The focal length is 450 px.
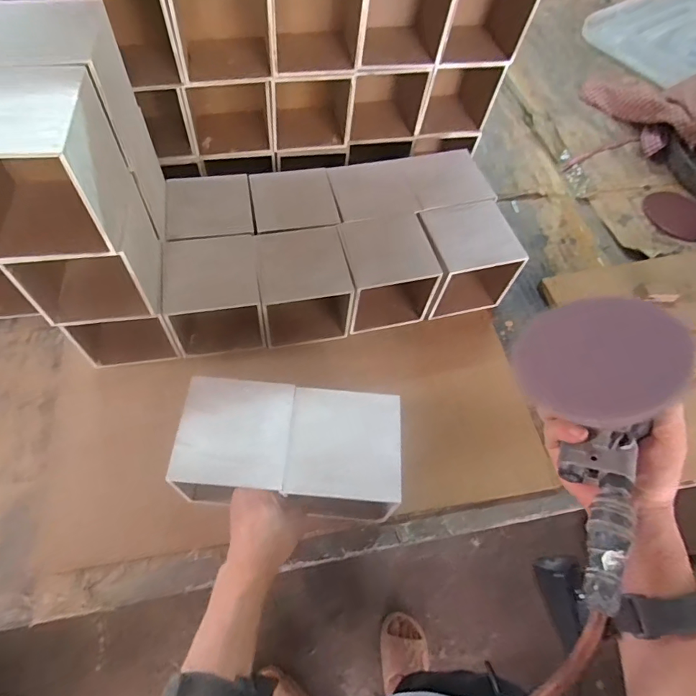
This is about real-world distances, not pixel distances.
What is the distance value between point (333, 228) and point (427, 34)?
0.30 meters

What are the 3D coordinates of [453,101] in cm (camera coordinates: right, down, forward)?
(17.6, -41.5, 74.8)

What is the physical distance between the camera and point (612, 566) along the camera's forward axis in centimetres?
30.5

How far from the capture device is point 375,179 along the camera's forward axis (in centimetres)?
63.1

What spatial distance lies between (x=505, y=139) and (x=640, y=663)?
2.858 feet

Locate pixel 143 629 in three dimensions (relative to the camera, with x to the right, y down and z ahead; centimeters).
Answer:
(-52.1, 71.4, 113.6)

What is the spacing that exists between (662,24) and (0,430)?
1699 millimetres

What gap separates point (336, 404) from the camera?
467mm

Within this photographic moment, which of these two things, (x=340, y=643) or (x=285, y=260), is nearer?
(x=285, y=260)

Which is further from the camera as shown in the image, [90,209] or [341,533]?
[341,533]

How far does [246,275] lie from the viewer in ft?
1.79

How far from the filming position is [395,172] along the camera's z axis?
63.6cm

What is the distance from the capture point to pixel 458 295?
714 millimetres

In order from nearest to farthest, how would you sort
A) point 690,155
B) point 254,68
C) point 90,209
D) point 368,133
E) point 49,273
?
point 90,209
point 49,273
point 254,68
point 368,133
point 690,155

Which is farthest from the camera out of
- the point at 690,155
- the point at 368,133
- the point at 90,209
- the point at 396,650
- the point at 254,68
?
the point at 396,650

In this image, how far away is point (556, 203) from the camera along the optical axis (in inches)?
32.28

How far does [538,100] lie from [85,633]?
5.316 feet

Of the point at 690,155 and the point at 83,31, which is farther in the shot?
the point at 690,155

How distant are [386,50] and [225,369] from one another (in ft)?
1.70

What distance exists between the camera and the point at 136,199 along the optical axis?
0.46m

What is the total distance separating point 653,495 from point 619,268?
514mm

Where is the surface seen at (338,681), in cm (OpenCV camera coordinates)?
(-2.5, 79.0, 108.8)

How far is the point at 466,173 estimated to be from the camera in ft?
2.14
